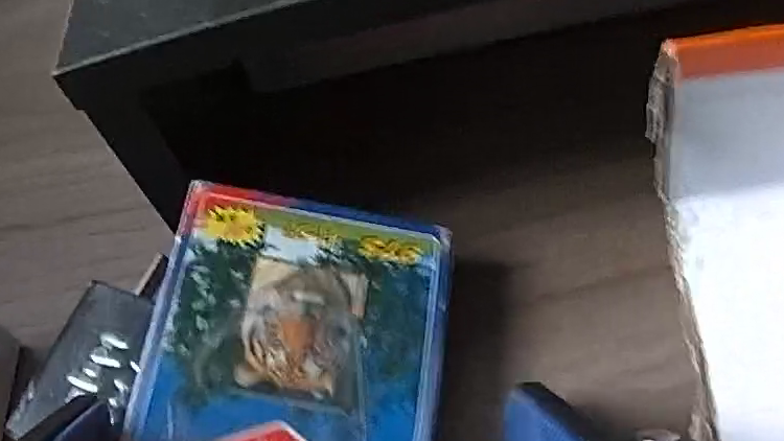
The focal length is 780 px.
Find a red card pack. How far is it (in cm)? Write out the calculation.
Location: (283, 408)
Edge pixels: (137, 379), (431, 439)
Apparent span = sqrt((431 - 137)^2 + (439 - 379)^2) = 300 px
True span ≈ 5.8 cm
Depth = focal length * true span / apparent span = 780 * 5.8 / 300 = 15.1 cm
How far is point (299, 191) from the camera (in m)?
0.21
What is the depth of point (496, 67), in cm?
21.8
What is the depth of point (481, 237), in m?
0.19
